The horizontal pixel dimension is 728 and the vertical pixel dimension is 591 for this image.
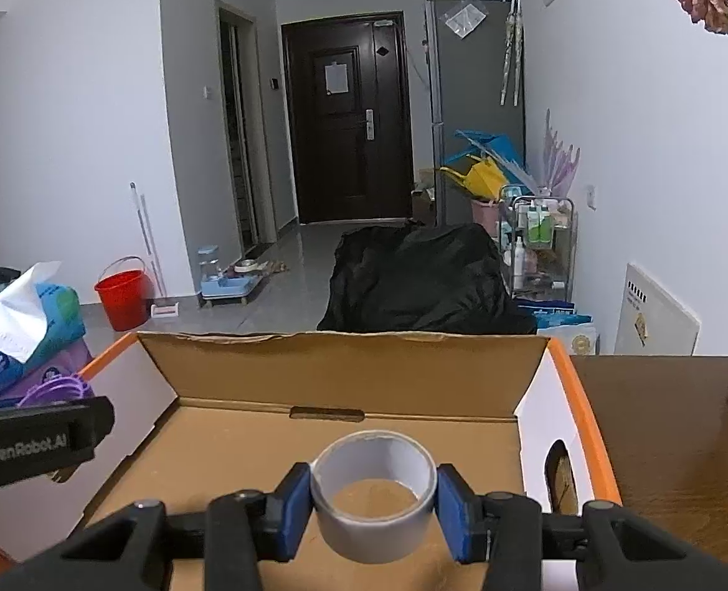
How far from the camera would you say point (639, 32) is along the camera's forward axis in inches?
37.76

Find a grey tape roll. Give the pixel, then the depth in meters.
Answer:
(373, 532), 0.113 meters

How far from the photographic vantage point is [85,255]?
8.668 ft

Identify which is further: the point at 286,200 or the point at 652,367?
the point at 286,200

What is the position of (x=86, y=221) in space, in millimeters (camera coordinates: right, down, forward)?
(-1760, -535, 2561)

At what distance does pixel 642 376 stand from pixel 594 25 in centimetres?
147.6

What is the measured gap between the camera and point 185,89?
2538 millimetres

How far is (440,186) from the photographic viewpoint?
2.802 m

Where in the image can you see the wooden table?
(716,507)

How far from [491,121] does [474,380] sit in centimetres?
265.0

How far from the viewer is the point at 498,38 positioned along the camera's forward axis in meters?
2.405

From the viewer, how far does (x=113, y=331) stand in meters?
2.573

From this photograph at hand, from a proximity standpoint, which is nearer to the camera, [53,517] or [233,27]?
[53,517]

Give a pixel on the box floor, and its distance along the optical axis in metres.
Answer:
(249, 445), 0.318 metres

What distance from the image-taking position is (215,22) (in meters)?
2.844

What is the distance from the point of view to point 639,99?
40.98 inches

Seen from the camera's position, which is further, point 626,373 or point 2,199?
point 2,199

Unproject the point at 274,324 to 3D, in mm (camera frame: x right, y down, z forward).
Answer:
(-472, 147, 2415)

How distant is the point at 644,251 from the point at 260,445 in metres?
1.174

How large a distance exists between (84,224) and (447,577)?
3.057 m
